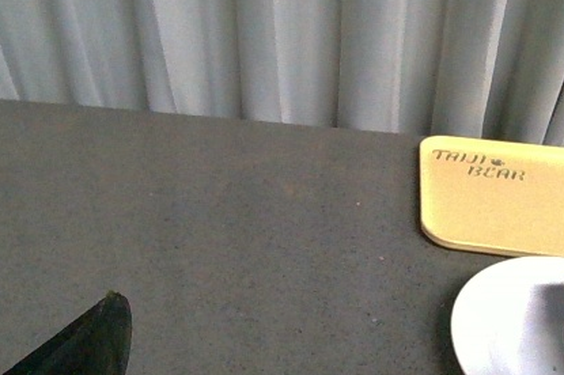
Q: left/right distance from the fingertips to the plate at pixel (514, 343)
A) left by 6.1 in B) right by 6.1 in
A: B
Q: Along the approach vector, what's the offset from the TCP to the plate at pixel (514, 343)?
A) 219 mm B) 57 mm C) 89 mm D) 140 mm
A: A
